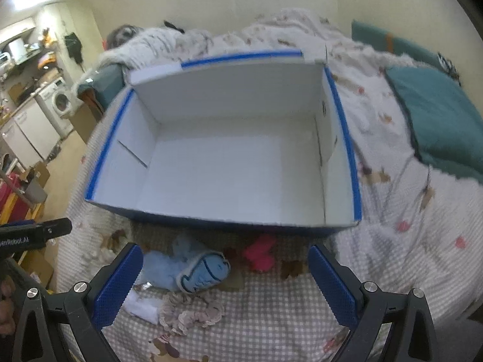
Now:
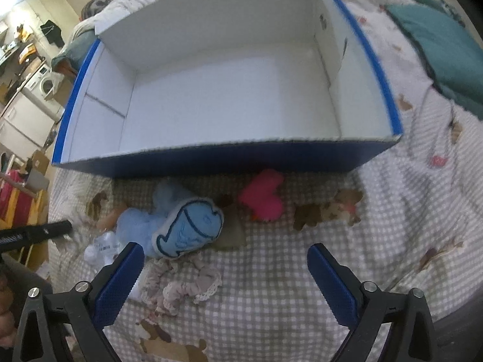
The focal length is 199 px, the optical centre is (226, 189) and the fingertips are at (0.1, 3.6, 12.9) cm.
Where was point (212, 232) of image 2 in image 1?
[221, 276]
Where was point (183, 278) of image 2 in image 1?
[194, 308]
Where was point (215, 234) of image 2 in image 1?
[223, 278]
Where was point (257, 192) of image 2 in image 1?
[255, 251]
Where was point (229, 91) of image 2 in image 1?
[239, 164]
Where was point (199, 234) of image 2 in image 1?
[212, 277]
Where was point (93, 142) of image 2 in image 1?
[119, 186]
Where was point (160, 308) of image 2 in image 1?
[175, 329]
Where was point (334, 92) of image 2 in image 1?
[324, 174]
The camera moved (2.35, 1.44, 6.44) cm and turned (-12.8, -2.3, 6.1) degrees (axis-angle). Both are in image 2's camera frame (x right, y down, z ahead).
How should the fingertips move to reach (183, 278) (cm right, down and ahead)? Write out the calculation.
Same point in image 1: (194, 308)
Lens distortion: significant, but it mostly cancels in the depth
Corrected for the turn = (194, 308) rotated by (12.8, 2.3, -6.1) degrees = (214, 256)
Disparity in x = 214 - 183 = 31 px
Pixels from centre = 214 - 226 = -12 px
Depth = (focal length * move right - pixels from centre * move ahead) / disparity = (199 * 2.35 - (-12) * 6.44) / 31 = (467.65 - (-77.28)) / 31 = 544.93 / 31 = 17.6 cm
Right of the camera: about -4.1 cm
Down from the camera: about 8.7 cm
Offset = (right, down, depth) - fingertips = (-4.1, 8.7, 17.6) - (0.1, 3.6, 12.9) = (-4.2, 5.1, 4.7) cm
Between the fingers? no
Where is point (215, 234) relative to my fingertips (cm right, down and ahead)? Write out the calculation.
Same point in image 1: (223, 278)
Lens distortion: small
Corrected for the turn = (223, 278) rotated by (12.8, 2.3, -6.1) degrees = (238, 228)
Disparity in x = 238 - 215 = 23 px
Pixels from centre = 238 - 226 = 12 px
Depth = (focal length * move right - pixels from centre * move ahead) / disparity = (199 * 2.35 - 12 * 6.44) / 23 = (467.65 - 77.28) / 23 = 390.37 / 23 = 17.0 cm
Right of the camera: about -1.0 cm
Down from the camera: about 4.0 cm
Offset = (right, down, depth) - fingertips = (-1.0, 4.0, 17.0) - (0.1, 3.6, 12.9) = (-1.1, 0.4, 4.1) cm
Between the fingers? no
